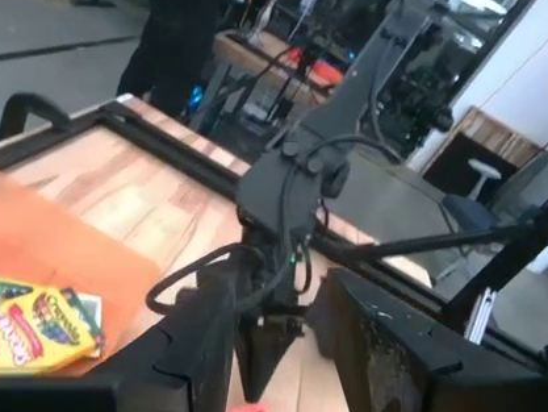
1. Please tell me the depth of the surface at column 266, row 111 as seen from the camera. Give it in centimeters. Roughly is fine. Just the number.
332
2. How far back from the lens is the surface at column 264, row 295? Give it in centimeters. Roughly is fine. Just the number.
35
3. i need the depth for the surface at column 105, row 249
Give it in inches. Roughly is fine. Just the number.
17
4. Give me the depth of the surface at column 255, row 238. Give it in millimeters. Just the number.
387
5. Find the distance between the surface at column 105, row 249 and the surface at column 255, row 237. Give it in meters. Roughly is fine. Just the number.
0.16
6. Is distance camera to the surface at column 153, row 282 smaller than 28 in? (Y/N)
Y
